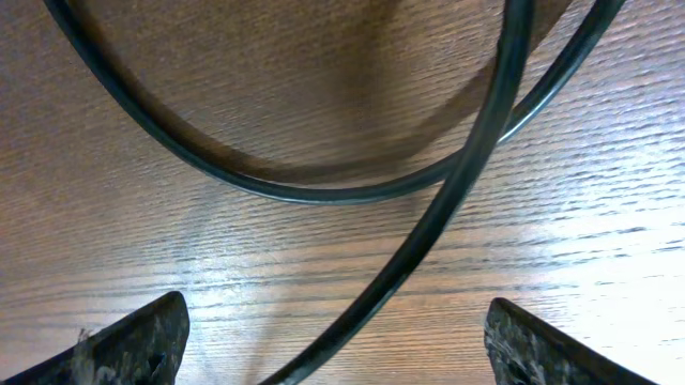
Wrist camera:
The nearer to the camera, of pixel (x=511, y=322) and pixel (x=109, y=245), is pixel (x=511, y=322).
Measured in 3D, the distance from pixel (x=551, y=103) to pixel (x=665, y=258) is 6.6 centimetres.
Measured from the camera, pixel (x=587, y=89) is 9.6 centimetres away.
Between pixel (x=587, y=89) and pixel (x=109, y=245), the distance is 20.1 centimetres.
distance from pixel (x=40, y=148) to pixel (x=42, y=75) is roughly 3.4 centimetres
